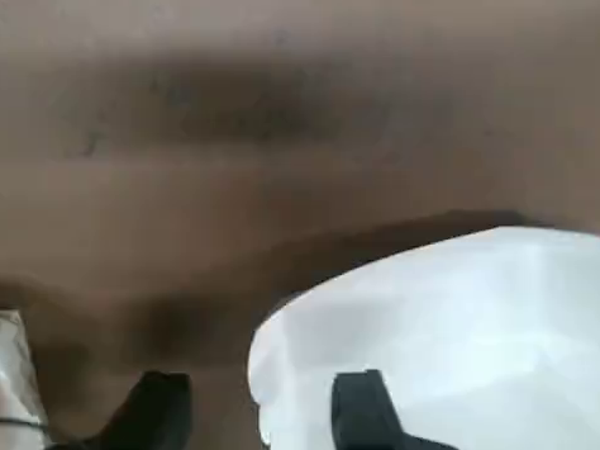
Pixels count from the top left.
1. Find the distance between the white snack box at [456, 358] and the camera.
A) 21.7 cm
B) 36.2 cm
A
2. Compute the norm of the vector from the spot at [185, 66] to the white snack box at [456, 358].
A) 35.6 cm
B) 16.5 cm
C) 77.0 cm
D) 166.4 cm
B
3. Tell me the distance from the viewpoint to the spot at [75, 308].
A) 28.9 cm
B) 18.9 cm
B
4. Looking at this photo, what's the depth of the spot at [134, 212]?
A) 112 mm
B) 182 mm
B
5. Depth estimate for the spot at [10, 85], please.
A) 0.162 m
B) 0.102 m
A
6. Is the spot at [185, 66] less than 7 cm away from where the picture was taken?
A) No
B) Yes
A
